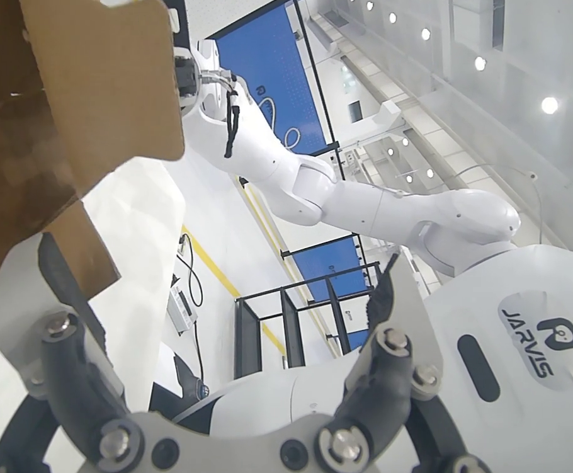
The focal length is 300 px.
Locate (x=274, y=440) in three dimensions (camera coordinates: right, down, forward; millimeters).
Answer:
(-2, 40, 57)

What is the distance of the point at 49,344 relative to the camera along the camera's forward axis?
6.3cm

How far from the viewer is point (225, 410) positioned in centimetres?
53.0

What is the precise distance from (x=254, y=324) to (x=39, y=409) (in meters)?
2.37

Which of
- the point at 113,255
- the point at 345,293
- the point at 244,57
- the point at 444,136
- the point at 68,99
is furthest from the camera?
the point at 444,136

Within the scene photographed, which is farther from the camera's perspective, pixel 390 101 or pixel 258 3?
pixel 390 101

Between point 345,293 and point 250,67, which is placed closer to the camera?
point 250,67

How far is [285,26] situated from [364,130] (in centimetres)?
382.5

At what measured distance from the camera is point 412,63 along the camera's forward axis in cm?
558.1

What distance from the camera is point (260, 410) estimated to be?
48.1 cm

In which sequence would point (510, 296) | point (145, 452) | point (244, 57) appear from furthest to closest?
point (244, 57)
point (510, 296)
point (145, 452)

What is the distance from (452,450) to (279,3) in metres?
2.88

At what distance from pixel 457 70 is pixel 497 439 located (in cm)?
581.1

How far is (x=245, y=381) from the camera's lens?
0.57 meters

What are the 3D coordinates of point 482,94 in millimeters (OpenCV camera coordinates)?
(2789, -2027, 4694)

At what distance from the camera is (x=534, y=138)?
418.3cm

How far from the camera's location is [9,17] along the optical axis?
75mm

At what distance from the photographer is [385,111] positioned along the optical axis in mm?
5829

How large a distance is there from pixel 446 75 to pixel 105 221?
601.6 centimetres

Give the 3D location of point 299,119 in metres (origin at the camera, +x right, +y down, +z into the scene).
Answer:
(0.119, -1.091, 2.894)

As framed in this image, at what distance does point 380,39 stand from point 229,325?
6.16 metres

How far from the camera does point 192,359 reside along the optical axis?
1521mm

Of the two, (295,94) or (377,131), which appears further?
(377,131)
